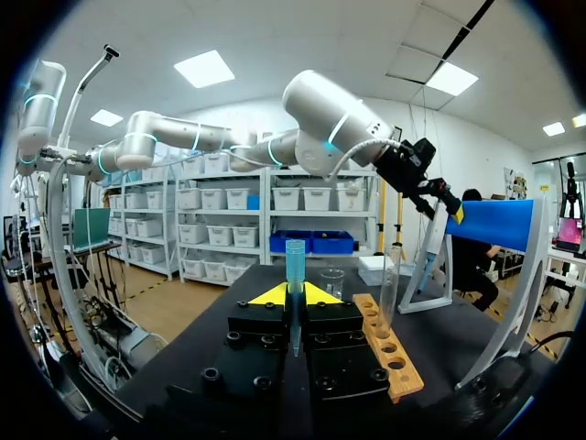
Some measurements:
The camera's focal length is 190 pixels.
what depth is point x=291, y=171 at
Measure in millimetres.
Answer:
1948 millimetres
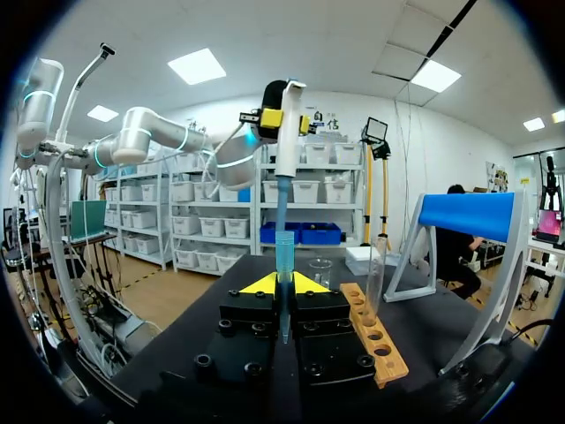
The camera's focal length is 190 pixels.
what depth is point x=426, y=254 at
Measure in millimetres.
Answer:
2202 millimetres
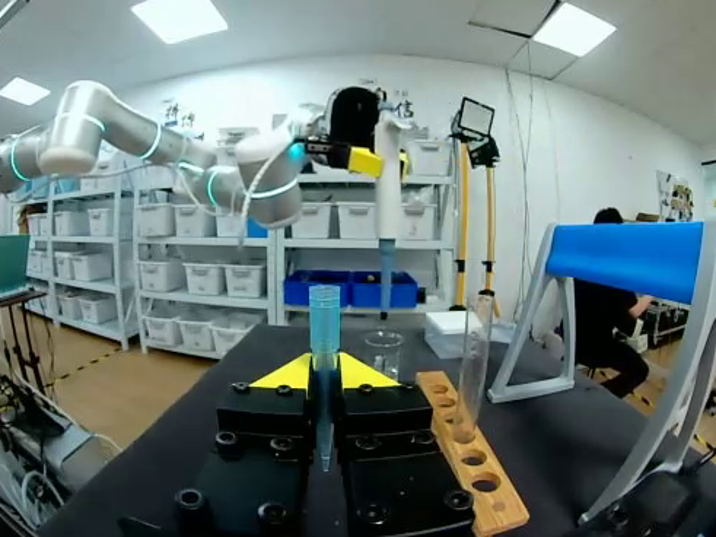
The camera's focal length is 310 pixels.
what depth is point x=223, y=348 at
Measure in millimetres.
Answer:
1952 millimetres
